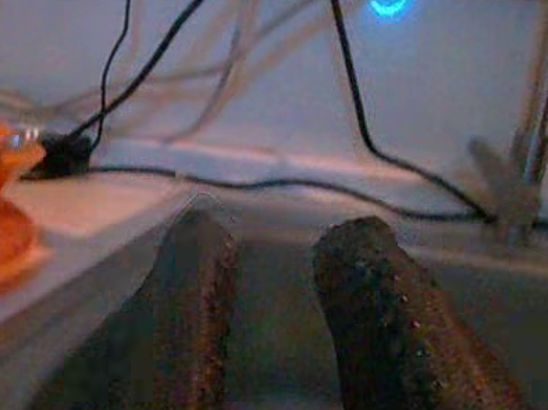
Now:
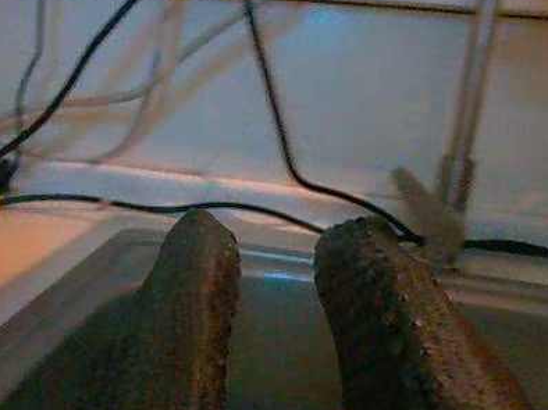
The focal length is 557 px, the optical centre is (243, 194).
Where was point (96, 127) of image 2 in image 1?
[174, 105]
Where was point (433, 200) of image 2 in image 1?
[506, 177]
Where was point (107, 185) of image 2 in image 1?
[183, 160]
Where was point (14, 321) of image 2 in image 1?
[111, 265]
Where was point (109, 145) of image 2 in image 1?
[185, 122]
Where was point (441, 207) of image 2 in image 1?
[515, 183]
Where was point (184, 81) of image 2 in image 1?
[260, 60]
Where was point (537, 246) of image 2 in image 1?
out of view
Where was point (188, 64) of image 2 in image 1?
[265, 44]
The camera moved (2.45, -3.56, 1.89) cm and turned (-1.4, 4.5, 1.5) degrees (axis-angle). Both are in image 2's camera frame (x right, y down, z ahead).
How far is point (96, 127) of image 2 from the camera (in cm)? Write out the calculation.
Match in image 1: (174, 105)
Lens distortion: small
Without the rotation = (174, 105) rotated by (1.4, -4.5, -1.5) degrees = (126, 92)
Shift in y = 92 - 127 = -35 px
Pixels from centre = 92 - 194 = -102 px
Depth = (focal length × move down - pixels from centre × move ahead) / shift = (557 × (-3.56) - (-102) × 1.89) / (-35) = (-1982.92 - (-192.78)) / (-35) = -1790.14 / (-35) = 51.1 cm
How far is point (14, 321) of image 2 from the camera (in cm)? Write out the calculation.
Match in image 1: (111, 265)
Lens distortion: small
Without the rotation = (111, 265) rotated by (1.4, -4.5, -1.5) degrees = (66, 257)
Shift in y = 257 - 321 = -64 px
Pixels from centre = 257 - 194 = 63 px
Depth = (focal length × move down - pixels from centre × move ahead) / shift = (557 × (-3.56) - 63 × 1.89) / (-64) = (-1982.92 - 119.07) / (-64) = -2101.99 / (-64) = 32.8 cm
